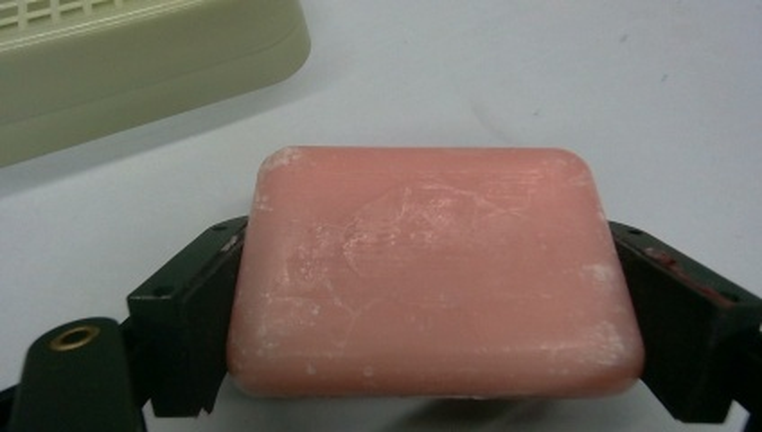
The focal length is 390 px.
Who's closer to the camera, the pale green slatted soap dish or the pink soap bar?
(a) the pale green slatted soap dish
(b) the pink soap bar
b
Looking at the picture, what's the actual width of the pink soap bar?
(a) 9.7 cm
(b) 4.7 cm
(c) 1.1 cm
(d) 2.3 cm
b
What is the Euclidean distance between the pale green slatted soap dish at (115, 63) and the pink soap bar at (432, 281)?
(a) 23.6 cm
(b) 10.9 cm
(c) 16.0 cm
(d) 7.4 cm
b
